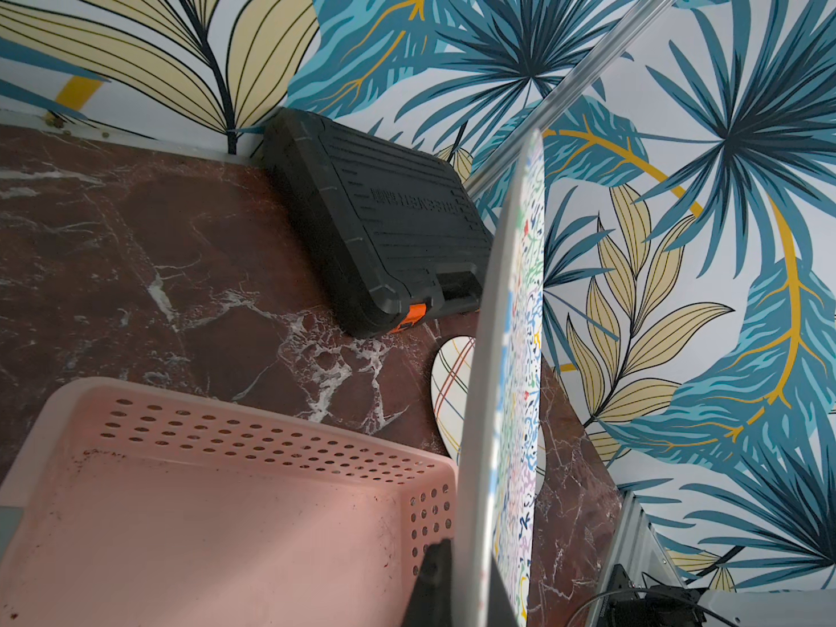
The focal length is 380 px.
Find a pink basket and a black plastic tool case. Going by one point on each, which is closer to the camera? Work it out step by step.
Pink basket: at (223, 535), depth ≈ 28.7 cm
Black plastic tool case: at (386, 219), depth ≈ 49.5 cm
Comparison: 28.7 < 49.5
Closer to the camera: pink basket
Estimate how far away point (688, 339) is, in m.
0.723
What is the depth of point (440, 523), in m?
0.362
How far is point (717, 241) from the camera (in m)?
0.673
